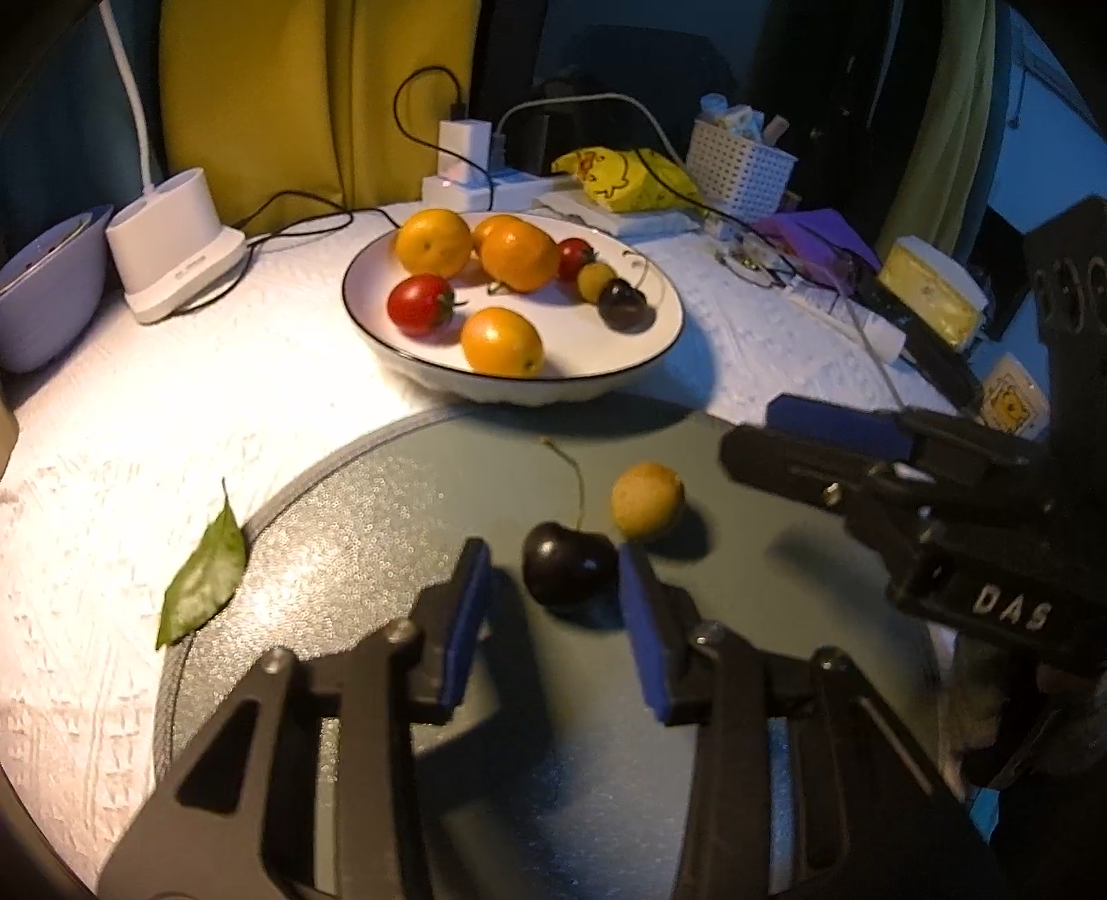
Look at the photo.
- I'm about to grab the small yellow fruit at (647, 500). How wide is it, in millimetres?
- Something like 25 millimetres.
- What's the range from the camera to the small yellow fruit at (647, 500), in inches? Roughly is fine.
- Its depth is about 5 inches.
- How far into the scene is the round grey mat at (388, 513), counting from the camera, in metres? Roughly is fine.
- I'd estimate 0.14 metres.
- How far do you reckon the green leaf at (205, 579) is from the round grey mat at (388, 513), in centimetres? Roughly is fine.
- Around 7 centimetres, point to point.
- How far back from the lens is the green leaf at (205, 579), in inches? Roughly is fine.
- It's about 4 inches away.
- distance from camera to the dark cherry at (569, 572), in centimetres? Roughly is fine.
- Roughly 11 centimetres from the viewpoint.
